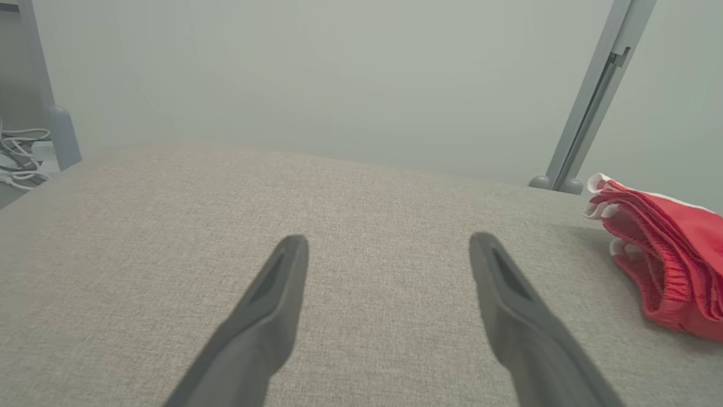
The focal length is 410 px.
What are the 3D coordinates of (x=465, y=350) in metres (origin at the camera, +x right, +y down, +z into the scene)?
(0.061, 0.086, 0.229)

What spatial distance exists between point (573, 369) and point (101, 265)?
291mm

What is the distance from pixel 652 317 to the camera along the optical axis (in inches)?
9.92

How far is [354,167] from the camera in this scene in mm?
456

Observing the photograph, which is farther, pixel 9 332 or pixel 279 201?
pixel 279 201

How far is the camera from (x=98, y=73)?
30.42 inches

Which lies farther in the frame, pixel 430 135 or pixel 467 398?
pixel 430 135

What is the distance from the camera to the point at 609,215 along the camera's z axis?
0.311 m

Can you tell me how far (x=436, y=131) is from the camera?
0.772m

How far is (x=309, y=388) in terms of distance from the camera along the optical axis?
7.99 inches

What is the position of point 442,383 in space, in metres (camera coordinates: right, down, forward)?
(0.043, 0.097, 0.210)

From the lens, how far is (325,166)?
451mm

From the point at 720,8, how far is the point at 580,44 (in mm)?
242

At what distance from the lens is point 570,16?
2.169 feet

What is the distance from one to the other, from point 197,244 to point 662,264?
32.9cm

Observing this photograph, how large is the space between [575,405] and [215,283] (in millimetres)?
239

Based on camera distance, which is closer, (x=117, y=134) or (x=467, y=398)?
(x=467, y=398)
